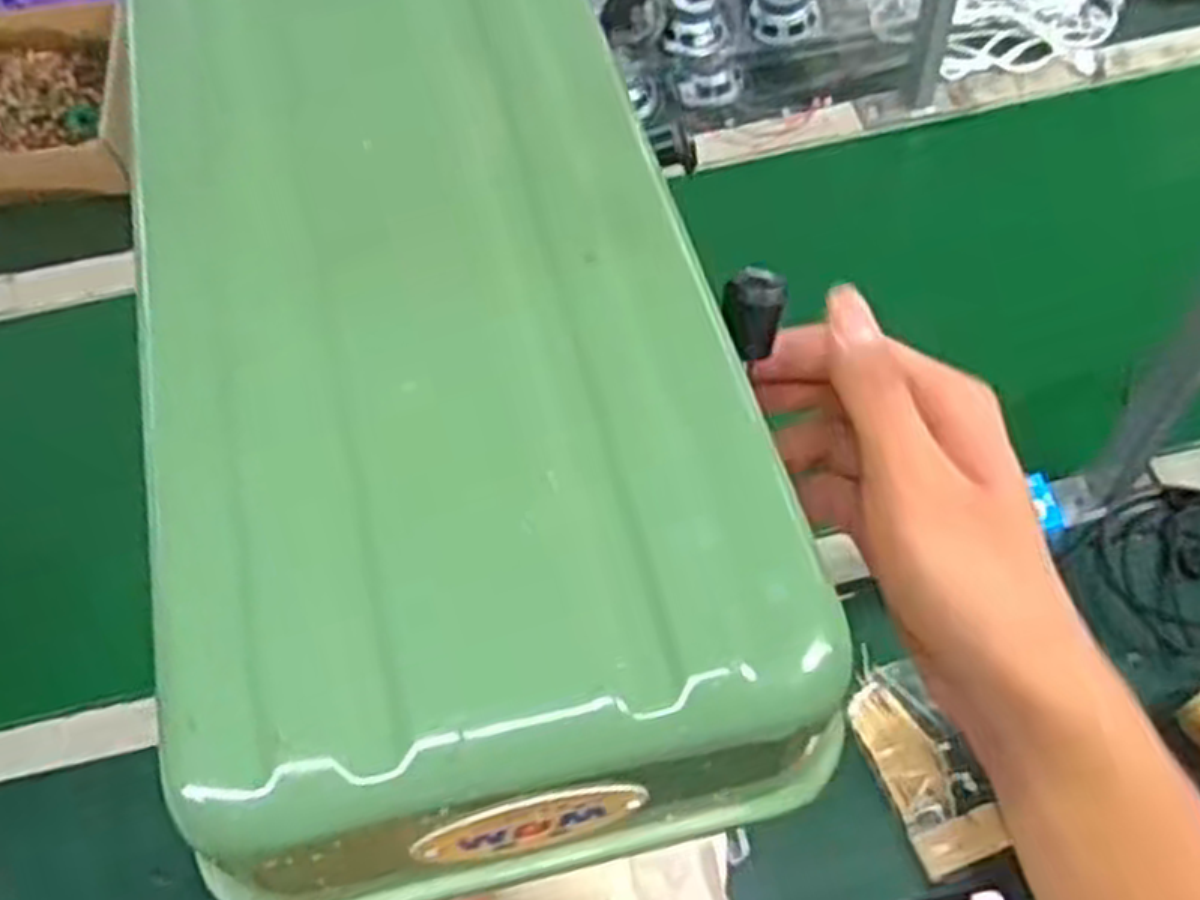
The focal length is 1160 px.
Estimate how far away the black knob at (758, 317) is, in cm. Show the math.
Endpoints: (766, 269), (745, 364)
Physical size: about 3.0 cm
Size in the image = sqrt((766 - 745)^2 + (364 - 269)^2) = 97 px
Distance = focal length * physical size / size in the image = 1160 * 3.0 / 97 = 35.9 cm
